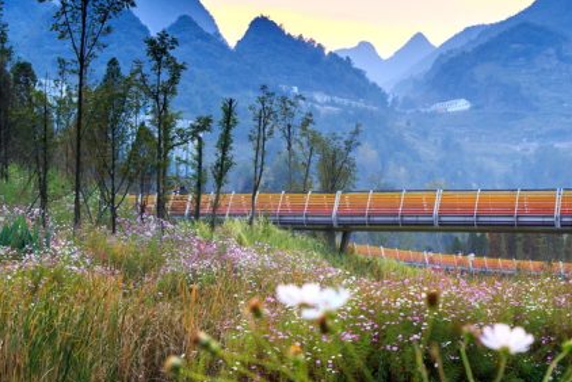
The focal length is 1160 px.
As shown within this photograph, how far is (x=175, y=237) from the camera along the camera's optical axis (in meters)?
19.1

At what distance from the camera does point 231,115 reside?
1670 inches

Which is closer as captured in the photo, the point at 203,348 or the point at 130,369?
the point at 203,348

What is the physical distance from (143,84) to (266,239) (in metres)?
6.83

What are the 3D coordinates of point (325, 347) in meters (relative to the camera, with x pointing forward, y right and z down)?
(10.80, 0.37, 1.46)

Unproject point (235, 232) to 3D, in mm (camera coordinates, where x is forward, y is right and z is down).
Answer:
(25481, -1097, 906)

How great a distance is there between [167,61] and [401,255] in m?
21.4

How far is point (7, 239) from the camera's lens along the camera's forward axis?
1373 centimetres

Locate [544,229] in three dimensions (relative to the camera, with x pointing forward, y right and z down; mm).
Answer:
(37089, 8357, 1247)

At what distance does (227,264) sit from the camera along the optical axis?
15.6 meters

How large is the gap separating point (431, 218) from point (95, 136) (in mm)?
11626

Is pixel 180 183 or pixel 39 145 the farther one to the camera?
pixel 180 183

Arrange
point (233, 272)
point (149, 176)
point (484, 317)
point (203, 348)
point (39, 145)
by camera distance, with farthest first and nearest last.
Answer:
point (149, 176)
point (39, 145)
point (233, 272)
point (484, 317)
point (203, 348)

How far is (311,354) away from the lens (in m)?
11.1

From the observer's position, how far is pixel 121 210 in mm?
30842

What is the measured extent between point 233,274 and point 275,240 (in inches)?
445

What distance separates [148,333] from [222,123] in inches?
1213

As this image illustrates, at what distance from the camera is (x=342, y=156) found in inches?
2496

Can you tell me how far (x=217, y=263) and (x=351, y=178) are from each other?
4675cm

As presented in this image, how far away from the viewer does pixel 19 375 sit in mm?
7225

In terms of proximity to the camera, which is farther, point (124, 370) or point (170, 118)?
point (170, 118)

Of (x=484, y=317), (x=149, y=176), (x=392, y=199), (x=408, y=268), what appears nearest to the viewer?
(x=484, y=317)

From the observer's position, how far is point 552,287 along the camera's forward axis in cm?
1479
